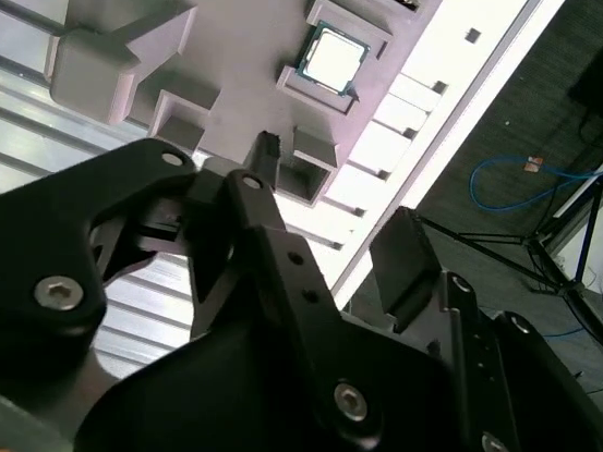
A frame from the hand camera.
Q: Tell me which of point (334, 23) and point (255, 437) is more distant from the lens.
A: point (334, 23)
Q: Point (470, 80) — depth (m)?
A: 0.311 m
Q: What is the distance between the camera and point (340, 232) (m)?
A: 0.386 m
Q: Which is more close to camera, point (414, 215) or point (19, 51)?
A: point (414, 215)
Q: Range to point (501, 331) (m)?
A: 0.113 m
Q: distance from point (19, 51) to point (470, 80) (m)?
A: 0.324 m
